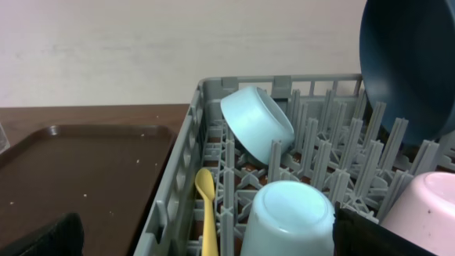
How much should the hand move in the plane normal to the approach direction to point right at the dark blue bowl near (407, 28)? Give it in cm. right: 26.2 cm; up: 6.7 cm
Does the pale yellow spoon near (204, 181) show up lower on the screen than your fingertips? no
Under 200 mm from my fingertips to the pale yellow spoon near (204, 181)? no
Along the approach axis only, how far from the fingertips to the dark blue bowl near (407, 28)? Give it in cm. 28.4 cm
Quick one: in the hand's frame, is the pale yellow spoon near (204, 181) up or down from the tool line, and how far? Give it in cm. down: 11.5 cm
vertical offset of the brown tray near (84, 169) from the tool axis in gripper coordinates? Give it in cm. down: 14.4 cm
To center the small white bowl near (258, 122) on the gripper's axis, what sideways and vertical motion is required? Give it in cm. right: 6.7 cm; down: 4.1 cm
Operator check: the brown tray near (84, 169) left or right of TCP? left
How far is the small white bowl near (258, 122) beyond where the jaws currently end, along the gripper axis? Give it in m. 0.225 m
